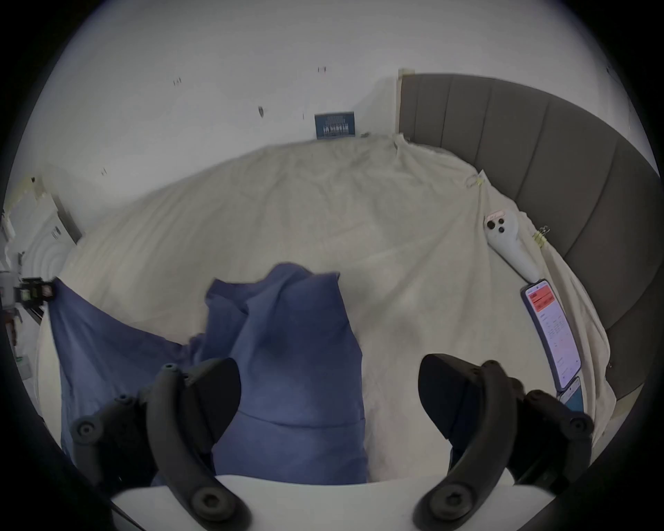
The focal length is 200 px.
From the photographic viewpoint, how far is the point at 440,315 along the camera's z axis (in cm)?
18.8

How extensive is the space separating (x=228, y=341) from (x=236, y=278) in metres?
0.095

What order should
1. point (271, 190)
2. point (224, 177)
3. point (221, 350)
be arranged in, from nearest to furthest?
point (221, 350)
point (271, 190)
point (224, 177)

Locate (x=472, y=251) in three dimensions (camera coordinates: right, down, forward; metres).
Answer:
(0.203, -0.022, 0.237)

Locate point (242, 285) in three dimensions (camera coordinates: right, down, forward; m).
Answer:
(-0.115, 0.025, 0.232)

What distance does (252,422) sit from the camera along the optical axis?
0.129 m

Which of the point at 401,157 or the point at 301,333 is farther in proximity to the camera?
the point at 401,157

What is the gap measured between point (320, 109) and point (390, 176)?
0.577m

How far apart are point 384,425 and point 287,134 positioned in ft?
3.145

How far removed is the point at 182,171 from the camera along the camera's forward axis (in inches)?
26.95

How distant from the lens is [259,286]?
0.745ft

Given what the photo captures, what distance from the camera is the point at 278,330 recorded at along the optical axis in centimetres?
18.7

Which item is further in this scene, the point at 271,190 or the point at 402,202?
the point at 271,190

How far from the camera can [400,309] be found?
19.8 centimetres

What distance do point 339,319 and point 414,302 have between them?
85 mm

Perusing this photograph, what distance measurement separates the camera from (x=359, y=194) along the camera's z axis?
35.1 cm

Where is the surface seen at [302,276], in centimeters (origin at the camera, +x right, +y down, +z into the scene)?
(-3.6, 1.2, 23.1)

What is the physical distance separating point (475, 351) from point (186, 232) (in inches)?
20.33

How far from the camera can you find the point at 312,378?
154mm

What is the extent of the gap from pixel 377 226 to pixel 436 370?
24.2cm

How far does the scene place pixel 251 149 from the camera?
727 millimetres

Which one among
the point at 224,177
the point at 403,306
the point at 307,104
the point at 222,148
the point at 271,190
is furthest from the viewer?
the point at 222,148

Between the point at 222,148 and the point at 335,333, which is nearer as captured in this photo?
the point at 335,333
